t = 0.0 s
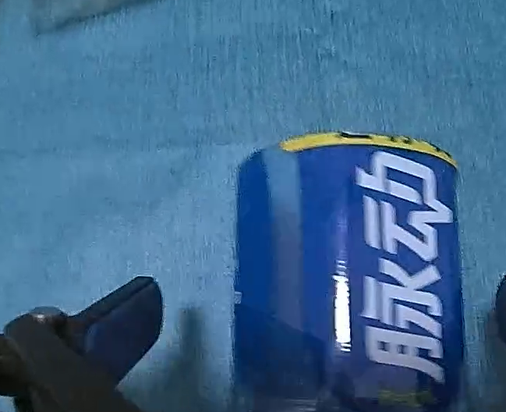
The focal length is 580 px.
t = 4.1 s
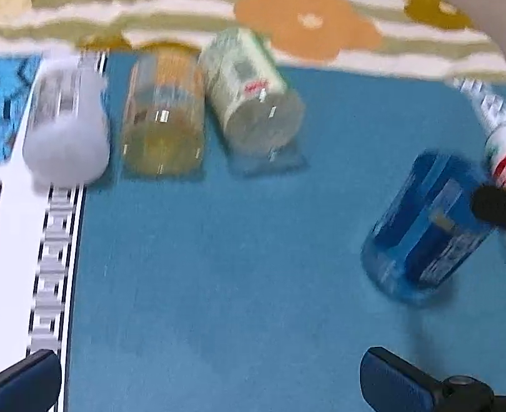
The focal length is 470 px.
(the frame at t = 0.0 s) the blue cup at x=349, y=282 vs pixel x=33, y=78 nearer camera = blue cup at x=349, y=282
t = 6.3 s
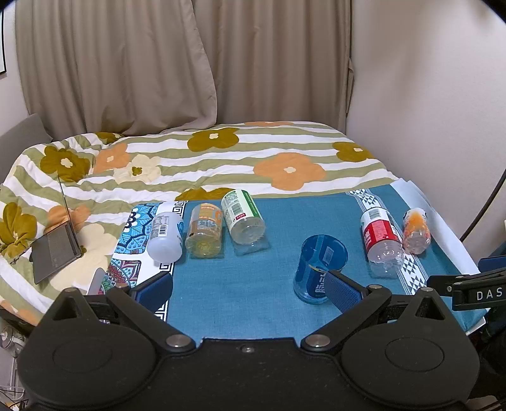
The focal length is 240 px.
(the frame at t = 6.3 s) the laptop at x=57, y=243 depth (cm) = 65.3
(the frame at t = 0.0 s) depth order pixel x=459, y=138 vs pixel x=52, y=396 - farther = pixel x=459, y=138
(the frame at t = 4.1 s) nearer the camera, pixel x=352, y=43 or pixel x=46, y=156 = pixel x=46, y=156
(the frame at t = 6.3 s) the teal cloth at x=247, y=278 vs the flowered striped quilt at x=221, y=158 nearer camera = teal cloth
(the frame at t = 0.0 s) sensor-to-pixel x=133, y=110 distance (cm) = 21.5
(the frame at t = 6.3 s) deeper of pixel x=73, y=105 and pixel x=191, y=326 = pixel x=73, y=105
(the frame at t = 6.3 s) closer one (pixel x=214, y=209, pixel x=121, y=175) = pixel x=214, y=209
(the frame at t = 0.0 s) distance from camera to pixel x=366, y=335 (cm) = 12.1
